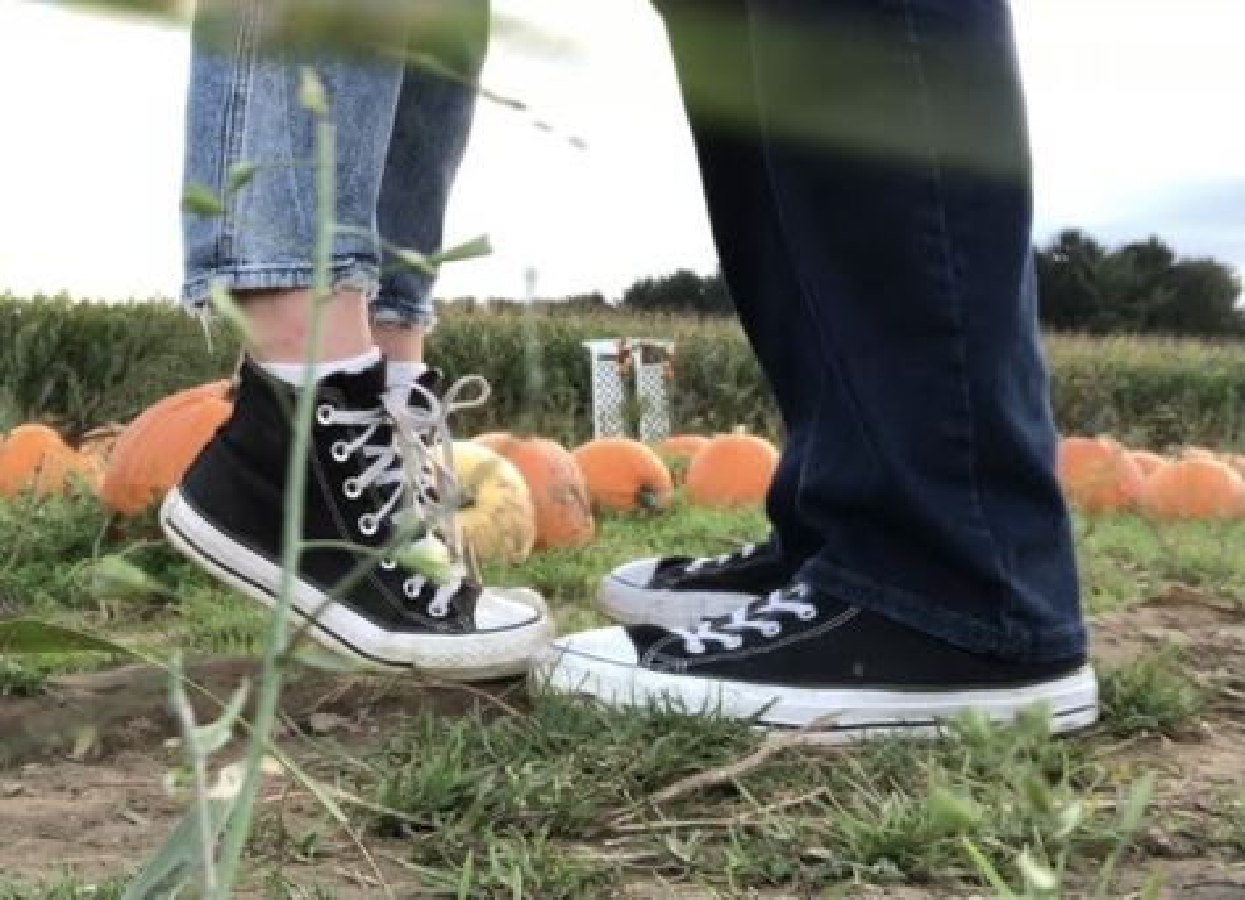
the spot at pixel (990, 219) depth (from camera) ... 4 ft
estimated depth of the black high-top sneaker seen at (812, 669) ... 4 ft
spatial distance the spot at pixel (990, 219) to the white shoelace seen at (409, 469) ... 1 ft
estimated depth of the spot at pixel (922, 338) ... 4 ft
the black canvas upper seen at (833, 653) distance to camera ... 4 ft
